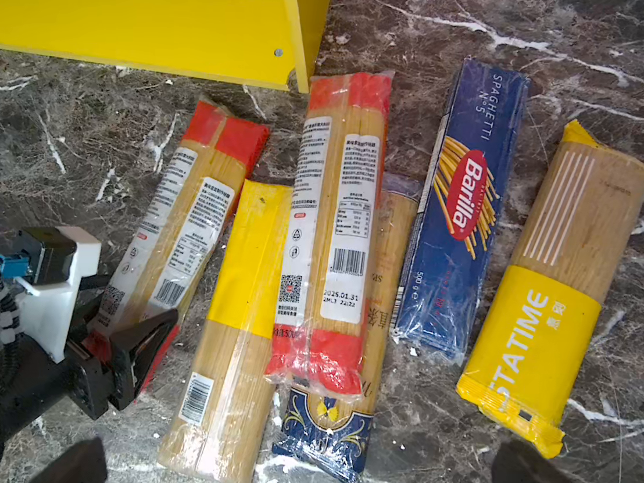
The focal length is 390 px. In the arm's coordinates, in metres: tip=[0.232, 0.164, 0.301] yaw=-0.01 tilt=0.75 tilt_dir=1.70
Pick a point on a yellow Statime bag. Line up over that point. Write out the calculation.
Yellow Statime bag: pixel (536, 335)
Spot straight below the gripper: (332, 385)
Gap right in the image ≈ 0.176 m
Gap up in the image ≈ 0.036 m
Image right, in the arm's axes = (cos(yaw), sin(yaw)) = (cos(-0.01), sin(-0.01)) = (1.000, -0.010)
Image up, in the arm's axes = (-sin(yaw), cos(yaw)) = (0.010, 1.000)
Move = gap right × image right + gap up × image up = 0.176 × (1.000, -0.010) + 0.036 × (0.010, 1.000) = (0.176, 0.034) m
Goal = tip + move = (0.232, 0.164) + (0.176, 0.034) = (0.408, 0.198) m
Distance to move = √(0.176² + 0.034²) = 0.179 m
Lined up to begin with (within 0.02 m)? 0.179 ≥ 0.02, so no
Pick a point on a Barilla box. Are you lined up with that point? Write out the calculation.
Barilla box: pixel (473, 149)
Spot straight below the gripper: (332, 385)
Gap right in the image ≈ 0.137 m
Gap up in the image ≈ 0.193 m
Image right, in the arm's axes = (cos(yaw), sin(yaw)) = (cos(-0.01), sin(-0.01)) = (1.000, -0.010)
Image up, in the arm's axes = (-sin(yaw), cos(yaw)) = (0.010, 1.000)
Move = gap right × image right + gap up × image up = 0.137 × (1.000, -0.010) + 0.193 × (0.010, 1.000) = (0.139, 0.192) m
Goal = tip + move = (0.232, 0.164) + (0.139, 0.192) = (0.371, 0.356) m
Distance to move = √(0.139² + 0.192²) = 0.237 m
Lined up (within 0.02 m)? 0.237 ≥ 0.02, so no
